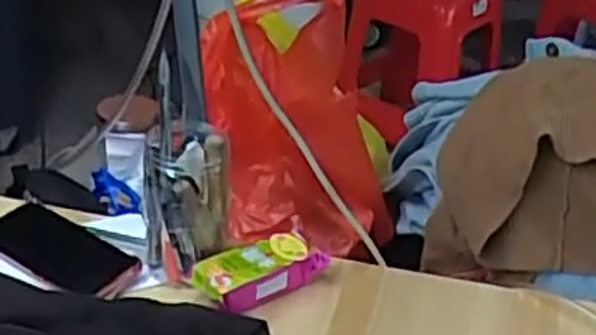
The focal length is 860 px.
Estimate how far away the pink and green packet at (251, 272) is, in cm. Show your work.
Edges: (204, 294), (314, 247)
True span ≈ 12.2 cm
Span in the image = √((314 − 204)² + (294 − 247)²) = 120 px
Distance from the camera = focal length × true span ÷ span in the image = 860 × 12.2 ÷ 120 = 87.4 cm
